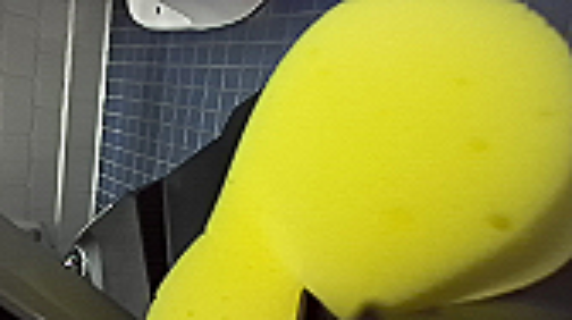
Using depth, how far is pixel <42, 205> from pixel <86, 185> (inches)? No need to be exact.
Around 5 in.

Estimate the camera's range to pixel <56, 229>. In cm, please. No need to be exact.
Approximately 93 cm.

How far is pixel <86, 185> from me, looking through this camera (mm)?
Maybe 973 mm.

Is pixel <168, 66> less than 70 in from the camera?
Yes.

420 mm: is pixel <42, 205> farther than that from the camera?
Yes.

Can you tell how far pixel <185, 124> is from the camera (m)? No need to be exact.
It's about 0.75 m away.

